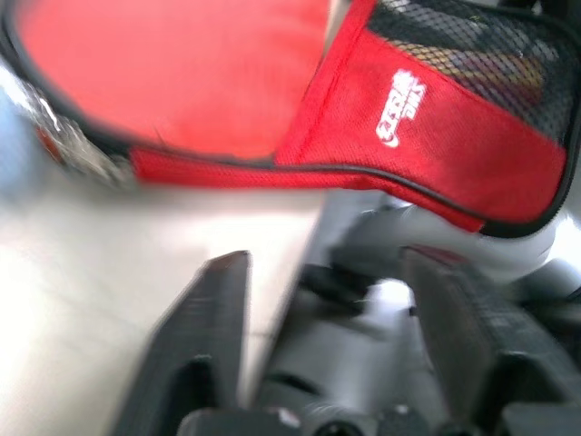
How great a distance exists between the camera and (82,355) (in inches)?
4.59

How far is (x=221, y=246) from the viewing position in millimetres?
139

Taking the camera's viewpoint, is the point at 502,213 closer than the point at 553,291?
Yes

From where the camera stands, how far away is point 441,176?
14.3 cm

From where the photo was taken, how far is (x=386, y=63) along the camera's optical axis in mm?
164

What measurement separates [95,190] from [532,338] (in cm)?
14.5

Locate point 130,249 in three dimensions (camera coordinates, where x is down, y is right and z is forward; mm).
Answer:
(11, -60, 133)

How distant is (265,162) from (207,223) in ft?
0.11

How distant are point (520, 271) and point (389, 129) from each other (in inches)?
6.95

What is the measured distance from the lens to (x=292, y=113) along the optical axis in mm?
156

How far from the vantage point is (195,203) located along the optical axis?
0.14 m

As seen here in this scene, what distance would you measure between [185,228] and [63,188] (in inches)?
1.98

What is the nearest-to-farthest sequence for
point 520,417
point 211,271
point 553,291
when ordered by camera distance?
1. point 520,417
2. point 211,271
3. point 553,291

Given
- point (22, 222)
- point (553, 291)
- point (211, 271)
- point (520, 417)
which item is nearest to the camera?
point (520, 417)

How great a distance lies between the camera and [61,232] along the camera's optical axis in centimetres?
13.2

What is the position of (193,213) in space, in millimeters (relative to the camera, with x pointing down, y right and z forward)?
(-3, -38, 142)

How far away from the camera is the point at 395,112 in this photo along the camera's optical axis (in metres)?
0.15

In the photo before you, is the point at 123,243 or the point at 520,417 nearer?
the point at 520,417

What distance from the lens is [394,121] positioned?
6.00 inches

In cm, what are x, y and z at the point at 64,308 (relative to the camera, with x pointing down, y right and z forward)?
(3.1, -7.8, 12.2)

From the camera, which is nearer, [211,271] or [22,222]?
[211,271]

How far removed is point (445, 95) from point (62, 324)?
17.5 cm

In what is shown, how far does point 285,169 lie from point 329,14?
9.5cm
